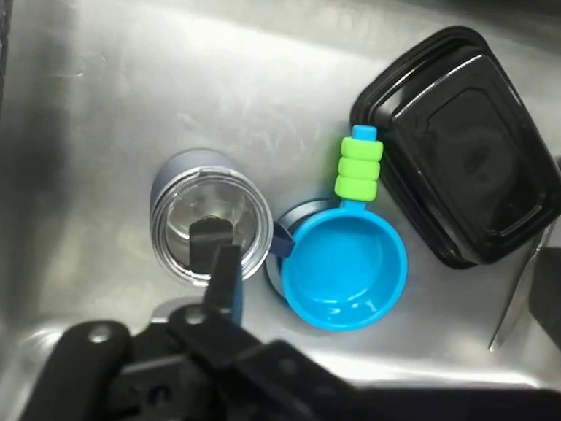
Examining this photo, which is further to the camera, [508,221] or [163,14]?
[508,221]

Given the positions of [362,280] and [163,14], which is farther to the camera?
[362,280]

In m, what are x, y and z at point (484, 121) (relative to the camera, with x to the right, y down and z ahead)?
(0.177, -0.077, 0.459)

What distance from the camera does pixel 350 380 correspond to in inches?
21.56

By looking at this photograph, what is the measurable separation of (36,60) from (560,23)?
445 millimetres

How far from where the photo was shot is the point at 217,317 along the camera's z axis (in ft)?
0.381

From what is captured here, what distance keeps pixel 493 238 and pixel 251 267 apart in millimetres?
236

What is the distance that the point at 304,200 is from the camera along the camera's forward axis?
500 millimetres

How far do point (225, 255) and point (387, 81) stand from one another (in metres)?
0.369

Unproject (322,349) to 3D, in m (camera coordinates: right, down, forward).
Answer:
(0.042, 0.141, 0.545)

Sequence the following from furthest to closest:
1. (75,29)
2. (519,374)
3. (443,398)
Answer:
(519,374)
(75,29)
(443,398)

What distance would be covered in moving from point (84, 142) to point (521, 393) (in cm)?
42.2

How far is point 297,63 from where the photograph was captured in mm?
464

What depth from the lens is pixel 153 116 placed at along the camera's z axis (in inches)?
17.95

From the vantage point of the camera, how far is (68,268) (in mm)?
476

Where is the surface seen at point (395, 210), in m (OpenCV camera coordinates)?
(0.112, 0.000, 0.519)

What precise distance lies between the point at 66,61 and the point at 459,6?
1.107ft

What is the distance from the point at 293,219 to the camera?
1.625 ft

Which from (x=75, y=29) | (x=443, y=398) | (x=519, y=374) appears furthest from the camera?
(x=519, y=374)

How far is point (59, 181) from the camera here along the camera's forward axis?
456mm

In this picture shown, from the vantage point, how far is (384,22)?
1.528ft

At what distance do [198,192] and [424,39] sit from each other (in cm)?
25.4

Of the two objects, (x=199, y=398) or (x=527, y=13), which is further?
(x=527, y=13)
